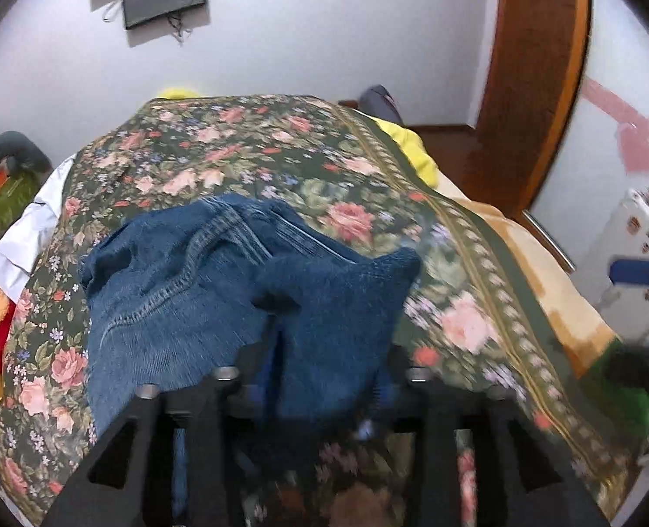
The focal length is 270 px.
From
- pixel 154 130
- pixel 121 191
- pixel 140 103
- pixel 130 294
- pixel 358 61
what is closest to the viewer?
pixel 130 294

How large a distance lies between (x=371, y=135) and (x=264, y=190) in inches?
10.36

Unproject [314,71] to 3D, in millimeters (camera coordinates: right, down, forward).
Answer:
(-53, -1045, 1186)

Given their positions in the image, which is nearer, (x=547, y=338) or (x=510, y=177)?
(x=547, y=338)

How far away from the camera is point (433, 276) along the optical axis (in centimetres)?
25.0

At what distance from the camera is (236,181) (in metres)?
0.30

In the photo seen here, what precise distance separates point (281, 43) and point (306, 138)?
109.1cm

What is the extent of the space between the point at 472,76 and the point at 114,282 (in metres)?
2.33

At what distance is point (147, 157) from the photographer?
0.44 m

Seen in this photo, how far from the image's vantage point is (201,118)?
524mm

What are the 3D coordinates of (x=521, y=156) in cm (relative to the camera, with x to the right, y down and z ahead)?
(139.7, -74.7, 140.0)

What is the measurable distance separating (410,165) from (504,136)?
1800mm

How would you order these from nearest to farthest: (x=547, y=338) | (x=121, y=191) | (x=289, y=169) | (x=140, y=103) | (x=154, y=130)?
(x=547, y=338)
(x=289, y=169)
(x=121, y=191)
(x=154, y=130)
(x=140, y=103)

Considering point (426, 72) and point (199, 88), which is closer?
point (199, 88)

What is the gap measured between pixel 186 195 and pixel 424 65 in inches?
70.50

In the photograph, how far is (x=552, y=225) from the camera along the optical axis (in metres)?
0.92

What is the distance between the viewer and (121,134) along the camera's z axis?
0.47 meters

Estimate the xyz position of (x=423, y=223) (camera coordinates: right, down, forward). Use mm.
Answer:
(109, -44, 278)

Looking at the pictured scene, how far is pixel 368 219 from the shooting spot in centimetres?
28.8

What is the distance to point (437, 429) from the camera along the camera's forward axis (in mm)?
54

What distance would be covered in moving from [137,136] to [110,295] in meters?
0.51

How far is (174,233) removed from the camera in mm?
165

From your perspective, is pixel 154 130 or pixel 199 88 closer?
pixel 154 130
